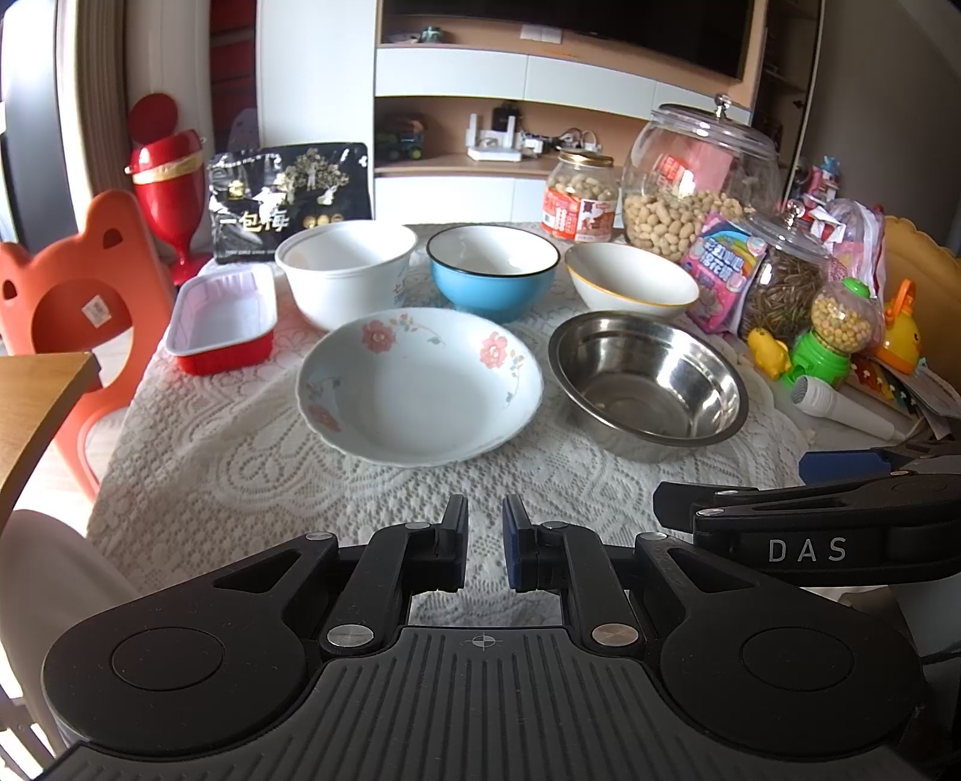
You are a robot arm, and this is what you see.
(1) If the photo were flipped horizontally, which side would the steel bowl located at (652,394) be on, left or right?
a) left
b) right
Solution: a)
(2) Would the horizontal pixel coordinate of the centre be smaller than that of the steel bowl located at (652,394)?
a) no
b) yes
Solution: b)
